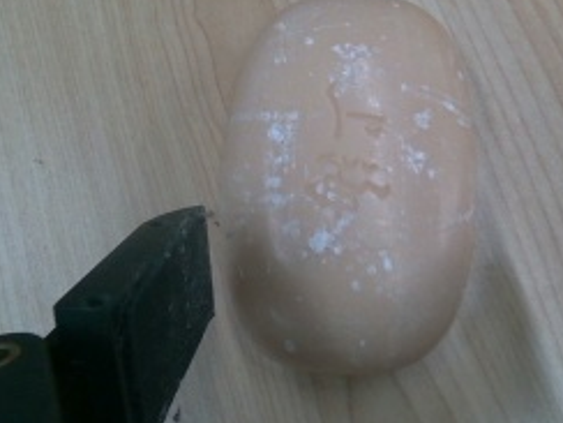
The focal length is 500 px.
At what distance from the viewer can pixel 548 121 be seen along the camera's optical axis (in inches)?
5.02

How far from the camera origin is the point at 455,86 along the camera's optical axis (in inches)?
4.33

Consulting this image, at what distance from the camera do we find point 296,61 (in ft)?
0.369

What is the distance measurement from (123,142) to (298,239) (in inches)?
2.61

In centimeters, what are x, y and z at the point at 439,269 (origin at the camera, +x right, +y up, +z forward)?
(3.3, -1.2, 10.0)

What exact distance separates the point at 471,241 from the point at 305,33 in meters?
0.060

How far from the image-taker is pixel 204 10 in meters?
0.150

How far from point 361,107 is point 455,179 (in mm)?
25

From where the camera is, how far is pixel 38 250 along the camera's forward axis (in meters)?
0.139

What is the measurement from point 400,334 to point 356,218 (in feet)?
0.082

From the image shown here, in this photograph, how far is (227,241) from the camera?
0.350 feet

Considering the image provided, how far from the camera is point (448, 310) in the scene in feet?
0.336

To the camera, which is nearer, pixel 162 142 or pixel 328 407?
pixel 328 407

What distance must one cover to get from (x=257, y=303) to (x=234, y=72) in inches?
2.74

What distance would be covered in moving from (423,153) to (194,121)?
0.219 ft

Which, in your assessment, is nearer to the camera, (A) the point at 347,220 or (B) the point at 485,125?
(A) the point at 347,220

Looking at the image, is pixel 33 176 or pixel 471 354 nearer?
pixel 471 354

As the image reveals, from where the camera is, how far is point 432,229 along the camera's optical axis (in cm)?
10.0

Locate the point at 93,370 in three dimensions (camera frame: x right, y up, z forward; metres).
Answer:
(-0.024, -0.020, 0.068)

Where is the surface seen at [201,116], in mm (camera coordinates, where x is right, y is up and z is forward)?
(-21, 26, 141)

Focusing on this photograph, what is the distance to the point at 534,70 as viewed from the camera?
0.131 m
